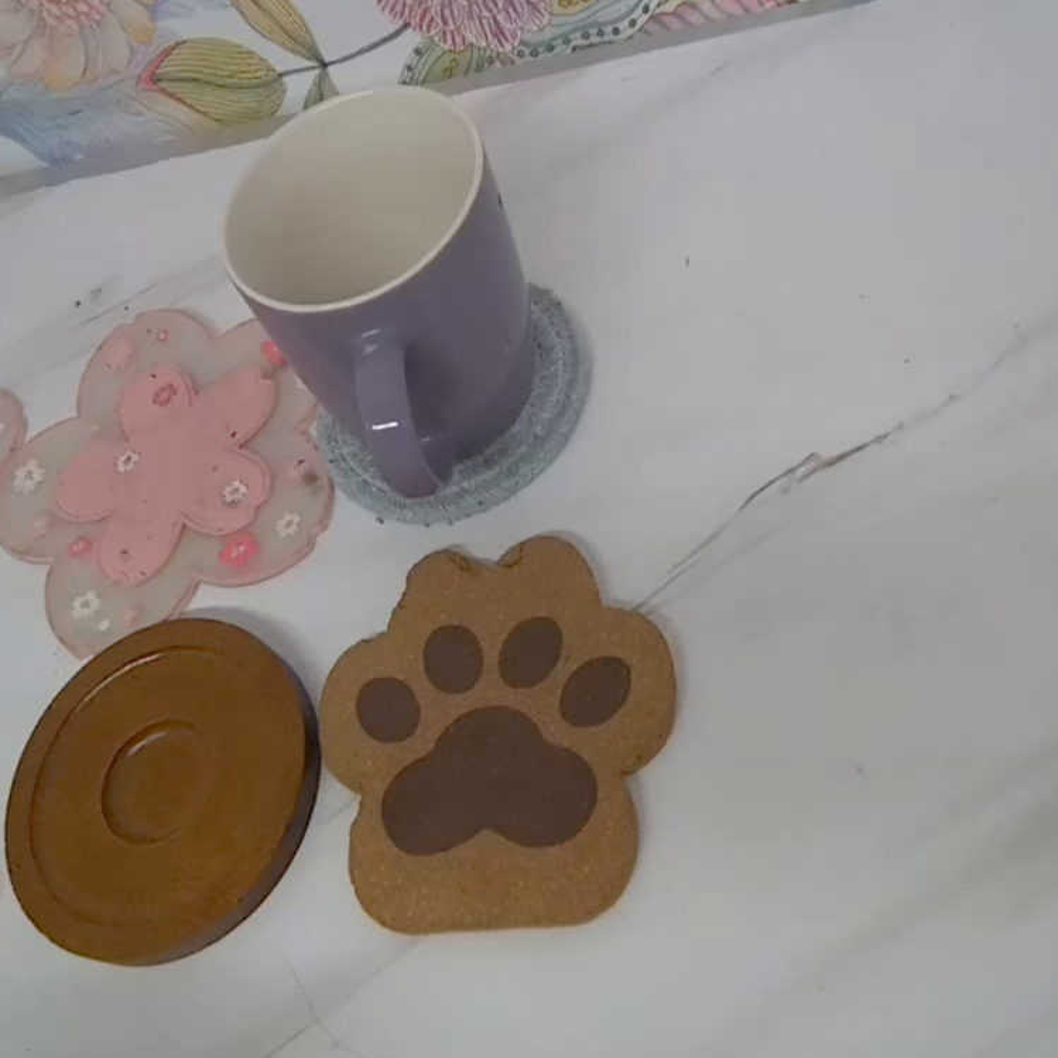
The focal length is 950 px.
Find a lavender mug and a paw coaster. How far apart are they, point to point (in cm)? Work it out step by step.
Lavender mug: at (367, 240), depth ≈ 33.0 cm
Paw coaster: at (500, 711), depth ≈ 30.2 cm
Difference in the image plane ≈ 15.8 cm
Depth difference = 33.0 − 30.2 = 2.8 cm
Total distance = √(difference in the image plane² + depth difference²) = √(15.8² + 2.8²) = 16.0 cm
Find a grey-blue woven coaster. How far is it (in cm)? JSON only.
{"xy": [490, 475], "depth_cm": 34.1}
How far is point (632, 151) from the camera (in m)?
0.402
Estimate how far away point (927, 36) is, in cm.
39.2
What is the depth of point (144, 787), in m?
0.319
